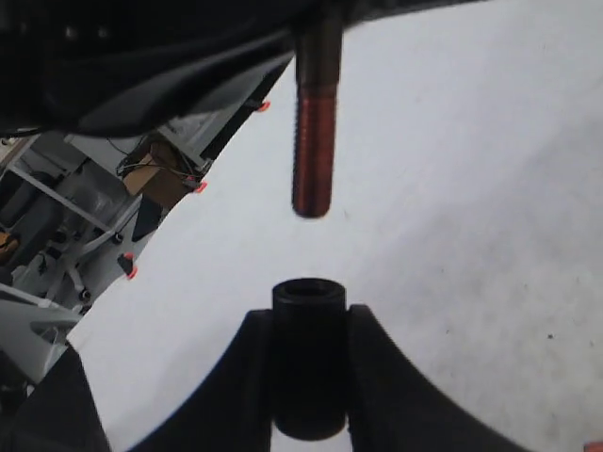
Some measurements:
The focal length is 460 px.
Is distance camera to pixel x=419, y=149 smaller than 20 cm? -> no
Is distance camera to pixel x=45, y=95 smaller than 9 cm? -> no
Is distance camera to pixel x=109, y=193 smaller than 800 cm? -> yes
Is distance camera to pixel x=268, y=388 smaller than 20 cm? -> yes
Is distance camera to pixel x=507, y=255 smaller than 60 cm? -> yes
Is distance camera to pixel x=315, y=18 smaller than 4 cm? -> no
